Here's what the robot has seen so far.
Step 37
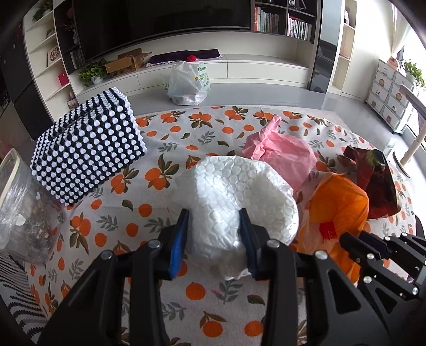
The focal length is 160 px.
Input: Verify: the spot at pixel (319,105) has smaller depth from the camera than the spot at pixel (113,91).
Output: no
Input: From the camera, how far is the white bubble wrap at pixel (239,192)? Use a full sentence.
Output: In camera coordinates, the white bubble wrap at pixel (239,192) has a depth of 5.1 inches.
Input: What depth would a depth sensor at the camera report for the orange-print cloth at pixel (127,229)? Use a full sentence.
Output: The photo places the orange-print cloth at pixel (127,229) at a depth of 7.1 inches.
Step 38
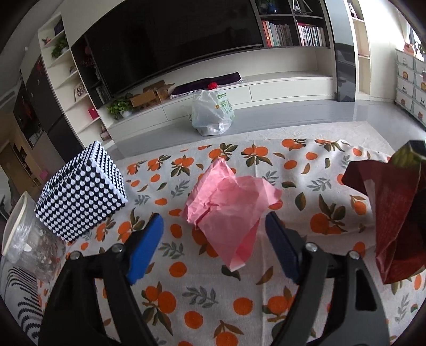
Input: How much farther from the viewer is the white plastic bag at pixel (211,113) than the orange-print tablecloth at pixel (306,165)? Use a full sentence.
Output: The depth offset of the white plastic bag at pixel (211,113) relative to the orange-print tablecloth at pixel (306,165) is 37.1 inches.
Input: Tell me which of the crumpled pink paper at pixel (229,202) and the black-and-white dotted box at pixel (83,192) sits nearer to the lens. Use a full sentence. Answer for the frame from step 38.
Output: Depth-wise, of the crumpled pink paper at pixel (229,202) and the black-and-white dotted box at pixel (83,192), the nearer is the crumpled pink paper.
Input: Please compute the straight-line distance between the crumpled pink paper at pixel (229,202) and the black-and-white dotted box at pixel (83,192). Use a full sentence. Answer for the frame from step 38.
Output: Between the crumpled pink paper at pixel (229,202) and the black-and-white dotted box at pixel (83,192), the distance is 9.3 inches.
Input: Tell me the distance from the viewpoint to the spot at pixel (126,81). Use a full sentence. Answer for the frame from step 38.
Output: Seen from the camera, the spot at pixel (126,81) lies at a depth of 53.0 inches.
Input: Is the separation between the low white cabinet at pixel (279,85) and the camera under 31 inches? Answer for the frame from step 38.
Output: no
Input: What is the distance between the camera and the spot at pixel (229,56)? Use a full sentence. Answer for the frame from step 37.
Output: The camera is separated from the spot at pixel (229,56) by 52.5 inches.
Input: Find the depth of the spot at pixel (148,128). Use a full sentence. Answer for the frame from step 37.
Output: From the lens, the spot at pixel (148,128) is about 12.1 inches away.
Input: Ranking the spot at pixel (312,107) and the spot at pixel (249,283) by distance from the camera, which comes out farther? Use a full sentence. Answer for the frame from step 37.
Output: Checking the spot at pixel (312,107) against the spot at pixel (249,283), the farther from the camera turns out to be the spot at pixel (312,107).
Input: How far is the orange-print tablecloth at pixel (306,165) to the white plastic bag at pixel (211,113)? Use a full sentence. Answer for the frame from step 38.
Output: The Euclidean distance from the orange-print tablecloth at pixel (306,165) to the white plastic bag at pixel (211,113) measures 41.1 inches.
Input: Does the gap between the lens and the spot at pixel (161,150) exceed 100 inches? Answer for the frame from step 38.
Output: no
